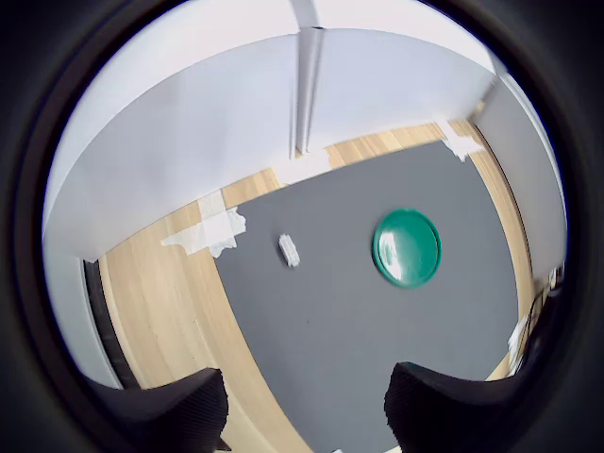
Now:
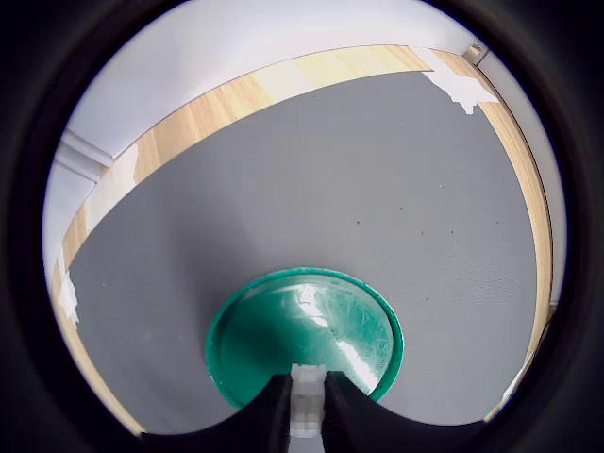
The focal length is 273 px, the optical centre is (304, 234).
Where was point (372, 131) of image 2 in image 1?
[423, 168]
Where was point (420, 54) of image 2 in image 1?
[442, 127]
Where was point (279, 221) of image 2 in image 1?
[397, 193]
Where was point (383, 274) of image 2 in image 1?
[430, 215]
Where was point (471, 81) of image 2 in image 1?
[467, 139]
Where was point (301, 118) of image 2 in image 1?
[400, 160]
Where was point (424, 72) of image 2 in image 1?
[442, 140]
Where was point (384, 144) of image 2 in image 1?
[427, 173]
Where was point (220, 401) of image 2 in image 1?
[371, 270]
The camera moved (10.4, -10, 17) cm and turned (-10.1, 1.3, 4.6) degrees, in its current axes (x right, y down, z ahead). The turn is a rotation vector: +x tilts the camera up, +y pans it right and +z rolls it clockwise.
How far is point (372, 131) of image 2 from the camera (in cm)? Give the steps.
Match in image 1: (423, 168)
Lens distortion: too large to triangulate
Depth ~ 11.6 cm
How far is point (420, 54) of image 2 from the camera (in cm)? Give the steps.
Match in image 1: (442, 127)
Lens distortion: too large to triangulate
Depth ~ 12.9 cm
